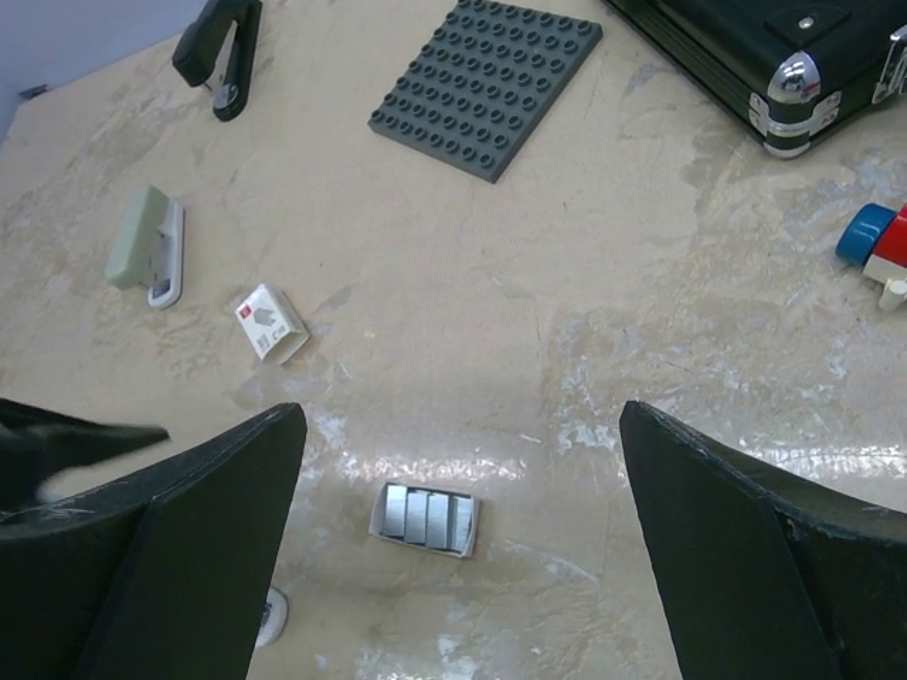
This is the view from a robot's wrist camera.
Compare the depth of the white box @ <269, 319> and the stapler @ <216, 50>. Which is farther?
the stapler
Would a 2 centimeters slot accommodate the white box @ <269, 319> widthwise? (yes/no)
no
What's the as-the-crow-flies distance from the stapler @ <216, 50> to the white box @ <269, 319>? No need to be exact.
29 centimeters
